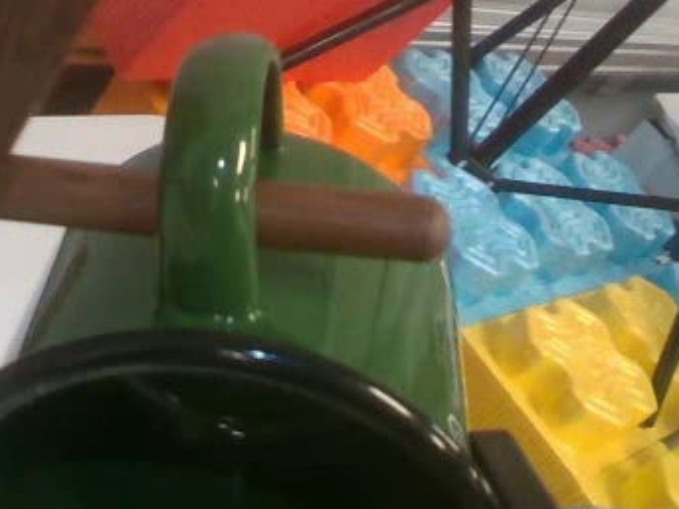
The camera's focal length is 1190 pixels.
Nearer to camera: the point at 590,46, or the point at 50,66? the point at 50,66
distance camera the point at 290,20 844 mm
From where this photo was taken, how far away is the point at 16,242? 560 mm
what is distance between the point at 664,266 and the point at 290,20 556 mm
